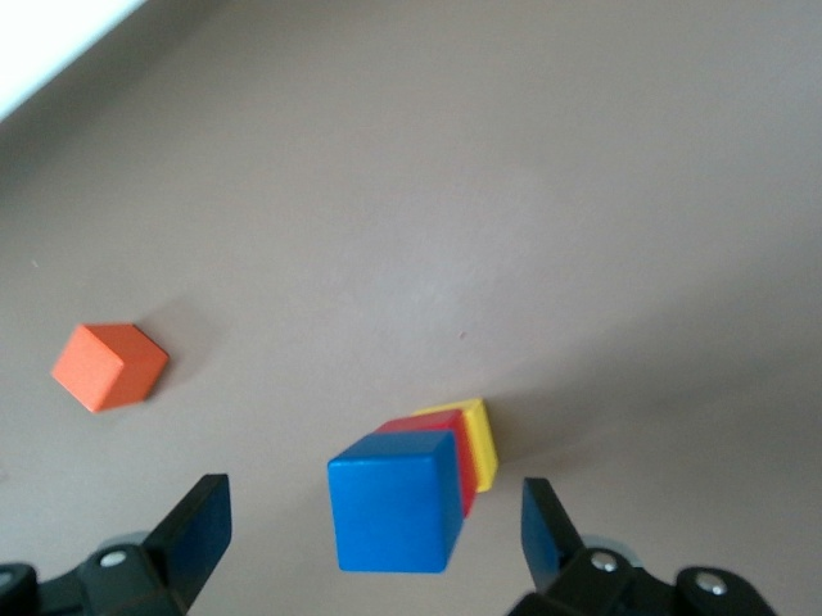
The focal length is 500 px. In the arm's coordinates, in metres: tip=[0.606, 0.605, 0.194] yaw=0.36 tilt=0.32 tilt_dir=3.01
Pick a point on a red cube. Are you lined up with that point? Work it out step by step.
Red cube: pixel (442, 424)
Where the gripper would land: (414, 460)
Offset right in the image ~ -0.002 m
Offset up in the image ~ 0.003 m
Image right, in the arm's axes = (cos(yaw), sin(yaw)) = (cos(0.36), sin(0.36)) = (0.936, 0.352)
Image up, in the arm's axes = (-sin(yaw), cos(yaw)) = (-0.352, 0.936)
Move = offset right * image right + offset up * image up = -0.002 * (0.936, 0.352) + 0.003 * (-0.352, 0.936) = (-0.003, 0.002) m
Target = tip + move = (0.606, 0.605) + (-0.003, 0.002) = (0.603, 0.607) m
Length of the move = sqrt((-0.003)**2 + 0.002**2) = 0.004 m
Lined up (within 0.02 m)? 0.004 < 0.02, so yes
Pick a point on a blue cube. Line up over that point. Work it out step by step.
Blue cube: pixel (392, 498)
Where the gripper would land: (414, 460)
Offset right in the image ~ -0.009 m
Offset up in the image ~ -0.016 m
Image right, in the arm's axes = (cos(yaw), sin(yaw)) = (cos(0.36), sin(0.36)) = (0.936, 0.352)
Image up, in the arm's axes = (-sin(yaw), cos(yaw)) = (-0.352, 0.936)
Move = offset right * image right + offset up * image up = -0.009 * (0.936, 0.352) + (-0.016) * (-0.352, 0.936) = (-0.003, -0.018) m
Target = tip + move = (0.606, 0.605) + (-0.003, -0.018) = (0.603, 0.587) m
Length of the move = sqrt((-0.003)**2 + (-0.018)**2) = 0.018 m
Lined up before the move (within 0.02 m)? 0.018 < 0.02, so yes
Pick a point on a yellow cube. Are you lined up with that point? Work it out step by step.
Yellow cube: pixel (479, 436)
Where the gripper would land: (414, 460)
Offset right in the image ~ 0.011 m
Offset up in the image ~ -0.013 m, after correcting for the viewing angle (in raw pixels, the point is above the landing spot)
Image right, in the arm's axes = (cos(yaw), sin(yaw)) = (cos(0.36), sin(0.36)) = (0.936, 0.352)
Image up, in the arm's axes = (-sin(yaw), cos(yaw)) = (-0.352, 0.936)
Move = offset right * image right + offset up * image up = 0.011 * (0.936, 0.352) + (-0.013) * (-0.352, 0.936) = (0.015, -0.008) m
Target = tip + move = (0.606, 0.605) + (0.015, -0.008) = (0.621, 0.597) m
Length of the move = sqrt(0.015**2 + (-0.008)**2) = 0.017 m
Lined up (within 0.02 m)? 0.017 < 0.02, so yes
